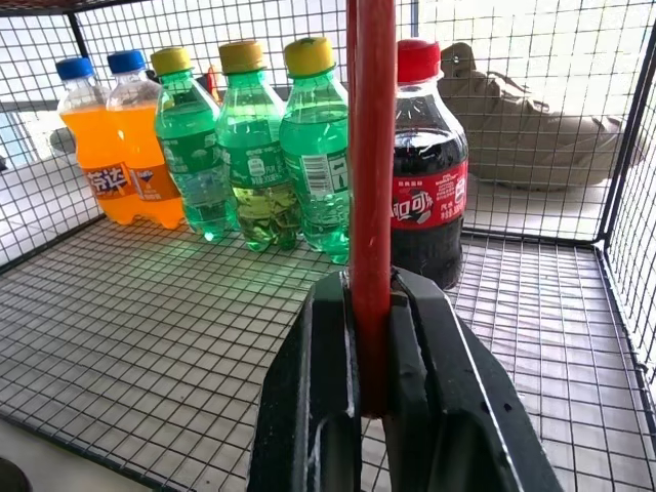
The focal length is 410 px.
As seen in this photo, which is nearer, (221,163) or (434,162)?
(434,162)

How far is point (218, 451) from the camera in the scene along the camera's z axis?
191 mm

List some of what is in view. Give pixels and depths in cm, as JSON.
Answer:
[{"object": "red bottle opener", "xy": [371, 154], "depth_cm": 6.5}]

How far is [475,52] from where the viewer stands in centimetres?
37.6

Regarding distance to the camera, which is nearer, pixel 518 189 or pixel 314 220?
pixel 314 220

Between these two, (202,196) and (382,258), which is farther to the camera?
(202,196)

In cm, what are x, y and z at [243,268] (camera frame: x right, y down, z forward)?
(-6.6, 1.8, 33.1)

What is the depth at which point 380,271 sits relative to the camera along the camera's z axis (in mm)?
69

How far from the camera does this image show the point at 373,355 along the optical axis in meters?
0.072

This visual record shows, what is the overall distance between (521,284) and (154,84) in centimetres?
34.4

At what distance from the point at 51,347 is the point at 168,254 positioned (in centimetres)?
11.8

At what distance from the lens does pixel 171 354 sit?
9.93 inches

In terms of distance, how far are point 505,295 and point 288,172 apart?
176 millimetres

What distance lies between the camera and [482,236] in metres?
0.333

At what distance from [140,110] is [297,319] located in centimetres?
34.9

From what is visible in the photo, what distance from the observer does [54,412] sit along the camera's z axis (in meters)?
0.222

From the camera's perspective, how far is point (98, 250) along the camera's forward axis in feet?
1.246

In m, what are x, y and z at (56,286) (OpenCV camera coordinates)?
(-0.223, 0.033, 0.333)
